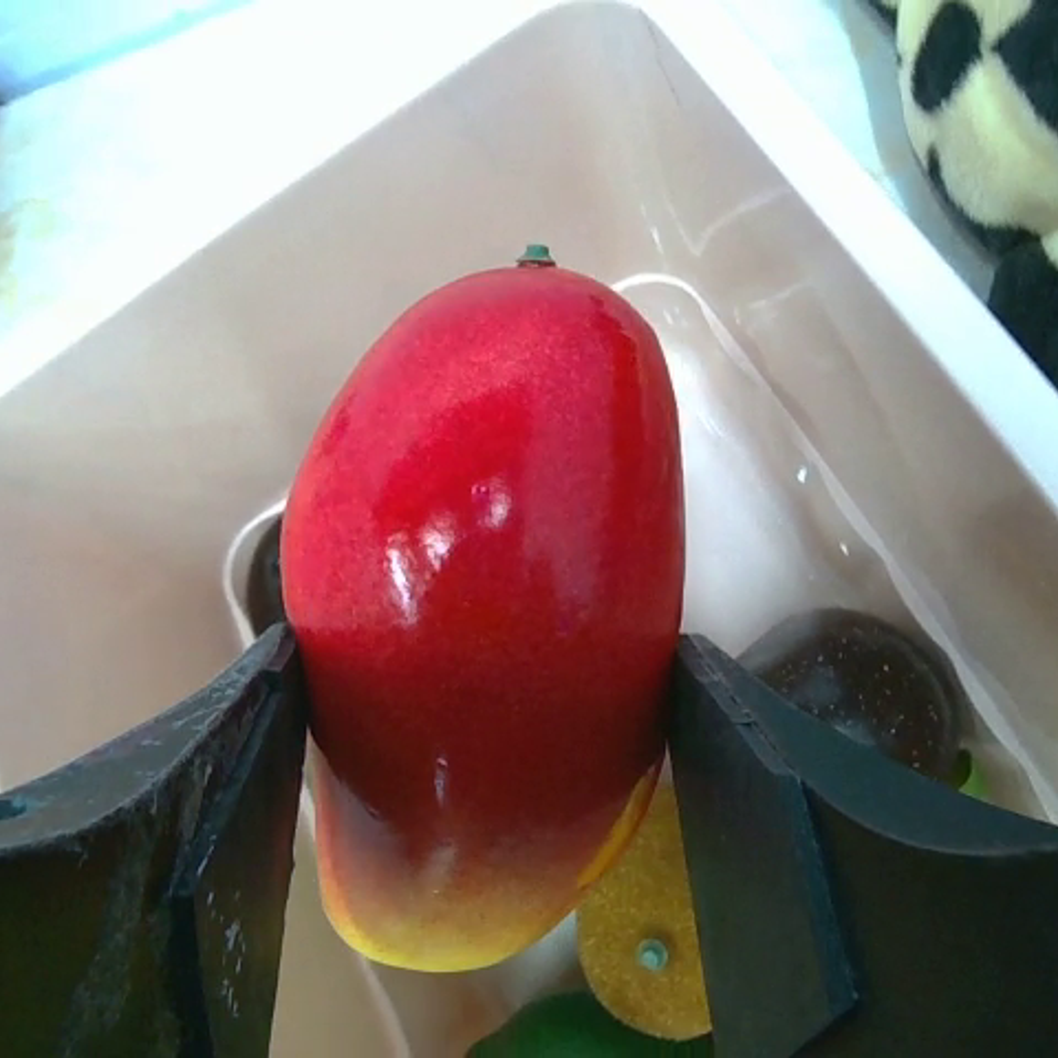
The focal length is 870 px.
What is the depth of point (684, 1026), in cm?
19.8
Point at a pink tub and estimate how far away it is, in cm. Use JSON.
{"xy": [109, 508], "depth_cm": 24.2}
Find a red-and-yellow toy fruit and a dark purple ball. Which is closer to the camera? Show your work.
Red-and-yellow toy fruit: at (483, 598), depth ≈ 11.6 cm
Dark purple ball: at (856, 691), depth ≈ 21.1 cm
Comparison: 11.6 < 21.1
Closer to the camera: red-and-yellow toy fruit
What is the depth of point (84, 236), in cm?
41.1
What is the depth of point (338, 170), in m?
0.197
